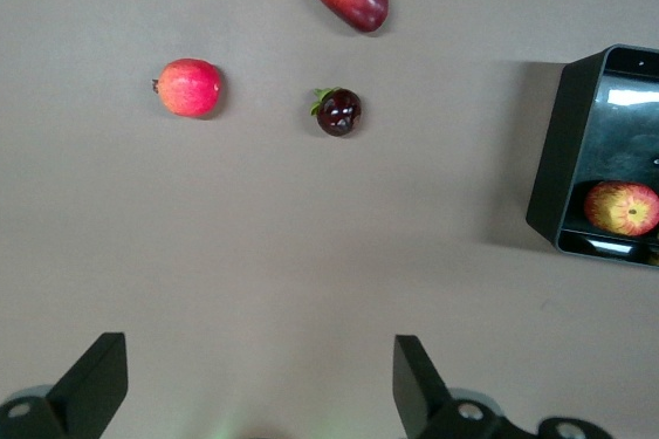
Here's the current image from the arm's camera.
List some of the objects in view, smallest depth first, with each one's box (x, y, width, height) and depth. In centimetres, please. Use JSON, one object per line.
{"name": "red yellow apple", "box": [584, 181, 75, 55], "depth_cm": 55.3}
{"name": "red yellow apple", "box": [155, 59, 66, 58], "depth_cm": 56.6}
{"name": "black plastic bin", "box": [527, 44, 132, 222], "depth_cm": 60.2}

